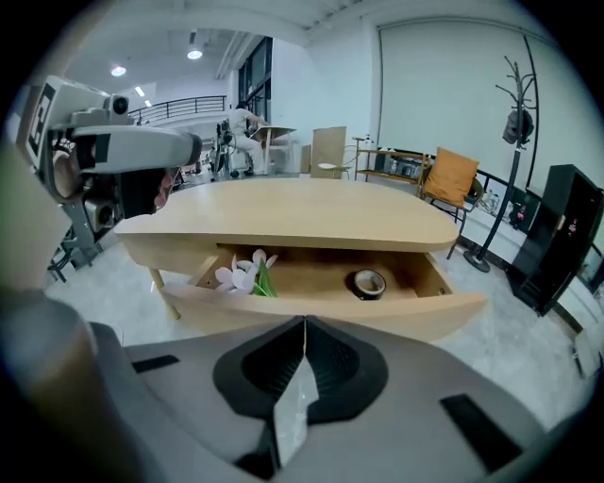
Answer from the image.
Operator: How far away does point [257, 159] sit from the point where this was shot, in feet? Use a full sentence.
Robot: Point [257, 159] appears at a camera distance of 7.0 feet.
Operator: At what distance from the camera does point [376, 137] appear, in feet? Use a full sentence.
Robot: Looking through the camera, point [376, 137] is about 4.7 feet away.
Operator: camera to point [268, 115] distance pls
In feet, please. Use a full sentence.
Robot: Point [268, 115] appears at a camera distance of 9.7 feet.
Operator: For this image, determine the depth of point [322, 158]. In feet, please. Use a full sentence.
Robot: The estimated depth of point [322, 158] from the camera is 6.5 feet.
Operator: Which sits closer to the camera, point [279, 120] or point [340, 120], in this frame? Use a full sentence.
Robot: When point [279, 120] and point [340, 120] are compared by distance to the camera, the closer is point [340, 120].
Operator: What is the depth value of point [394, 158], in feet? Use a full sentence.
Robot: Point [394, 158] appears at a camera distance of 4.8 feet.
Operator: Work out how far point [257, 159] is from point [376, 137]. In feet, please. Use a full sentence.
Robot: The actual distance between point [257, 159] and point [376, 137] is close to 5.9 feet.
